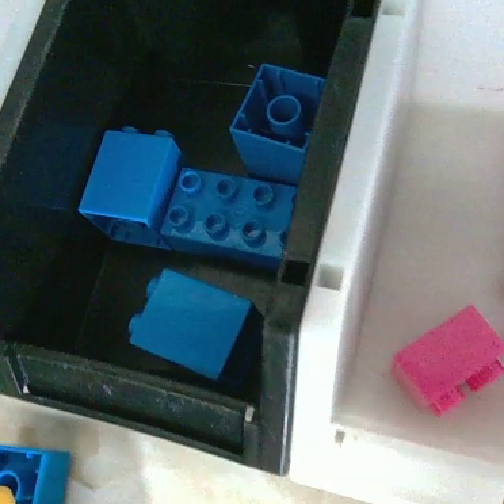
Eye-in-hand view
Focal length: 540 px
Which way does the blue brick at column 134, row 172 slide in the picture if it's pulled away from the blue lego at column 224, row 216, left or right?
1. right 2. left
2
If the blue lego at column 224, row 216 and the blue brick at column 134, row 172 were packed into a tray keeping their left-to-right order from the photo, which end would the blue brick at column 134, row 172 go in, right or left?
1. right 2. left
2
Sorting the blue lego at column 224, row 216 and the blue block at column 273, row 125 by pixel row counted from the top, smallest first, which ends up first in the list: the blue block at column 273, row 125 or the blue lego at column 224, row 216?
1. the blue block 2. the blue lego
1
